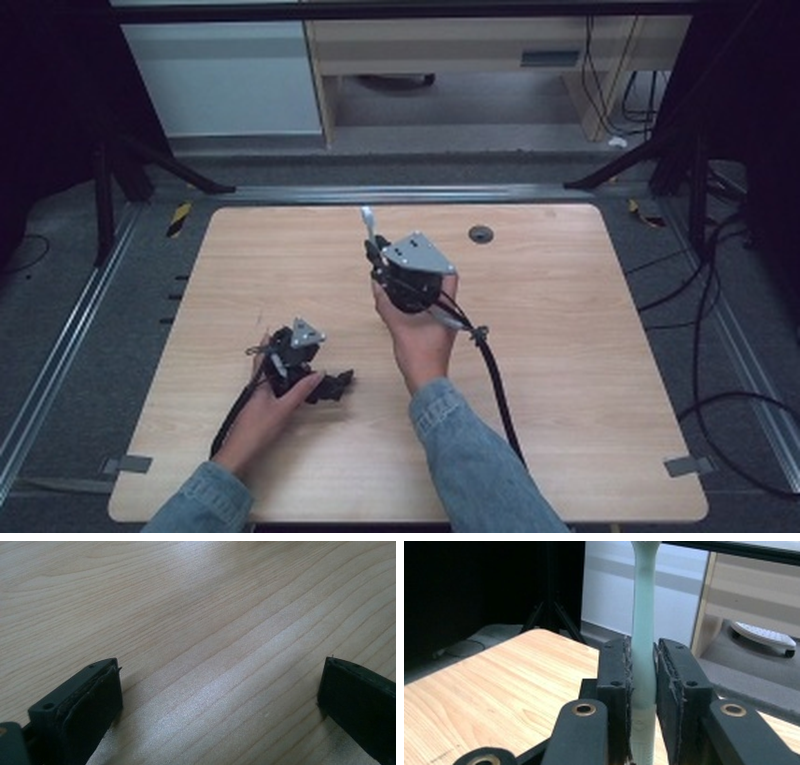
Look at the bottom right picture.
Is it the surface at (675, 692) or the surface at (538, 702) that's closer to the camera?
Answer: The surface at (675, 692)
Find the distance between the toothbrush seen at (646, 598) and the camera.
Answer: 9.6 cm
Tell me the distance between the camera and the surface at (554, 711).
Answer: 37.5 cm
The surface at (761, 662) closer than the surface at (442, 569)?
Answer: No
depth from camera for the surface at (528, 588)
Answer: 175.9 cm
